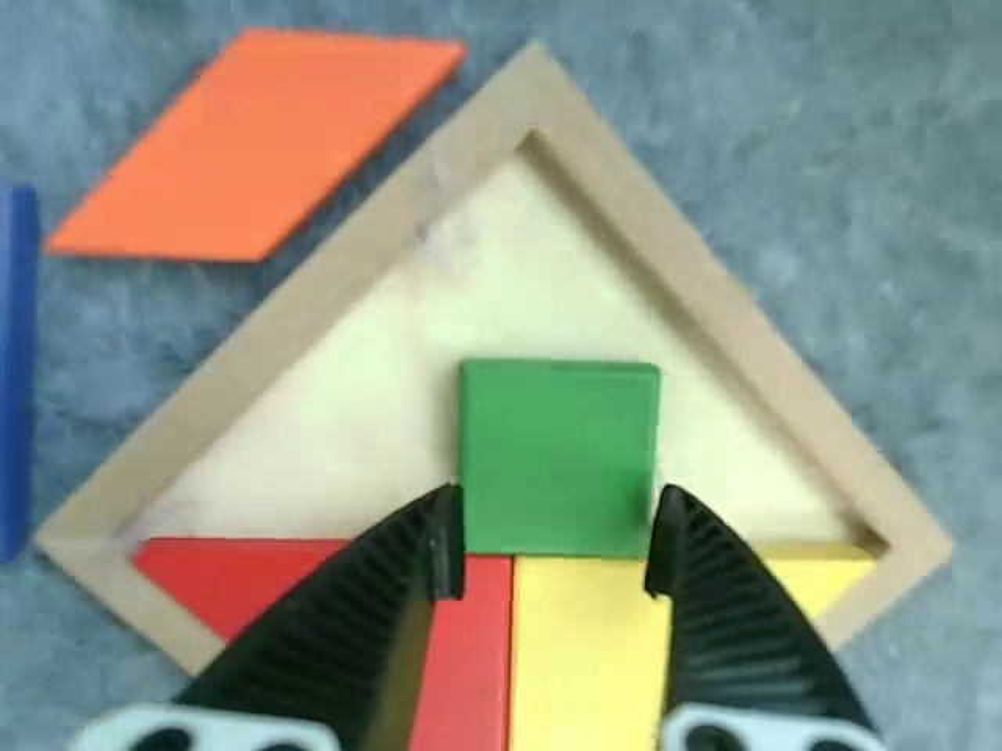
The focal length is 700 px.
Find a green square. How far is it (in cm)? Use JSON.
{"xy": [558, 452], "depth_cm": 12.6}
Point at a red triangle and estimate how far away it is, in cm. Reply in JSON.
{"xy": [235, 573], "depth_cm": 12.7}
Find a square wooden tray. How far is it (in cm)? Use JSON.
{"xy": [713, 298], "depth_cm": 12.4}
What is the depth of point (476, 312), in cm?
12.7
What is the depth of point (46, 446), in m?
0.130
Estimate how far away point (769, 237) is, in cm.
13.1
